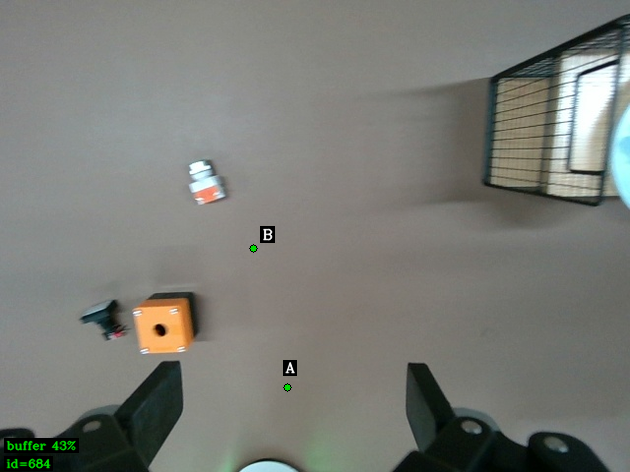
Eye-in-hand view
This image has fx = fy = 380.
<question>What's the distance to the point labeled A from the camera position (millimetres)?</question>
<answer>Roughly 672mm.</answer>
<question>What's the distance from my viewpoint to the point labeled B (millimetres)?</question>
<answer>617mm or so.</answer>
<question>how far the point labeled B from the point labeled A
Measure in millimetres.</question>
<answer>~259mm</answer>
